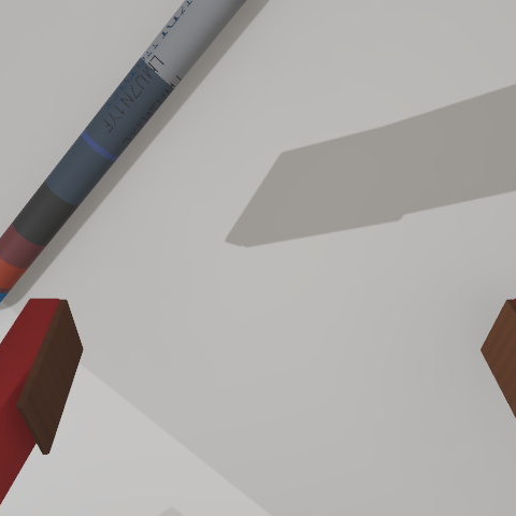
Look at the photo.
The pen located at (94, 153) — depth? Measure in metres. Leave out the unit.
0.112

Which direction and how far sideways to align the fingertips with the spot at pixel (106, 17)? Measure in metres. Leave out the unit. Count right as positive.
-0.044

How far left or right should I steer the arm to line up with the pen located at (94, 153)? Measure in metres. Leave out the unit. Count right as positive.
-0.045

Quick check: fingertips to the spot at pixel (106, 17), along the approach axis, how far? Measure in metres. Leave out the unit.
0.062

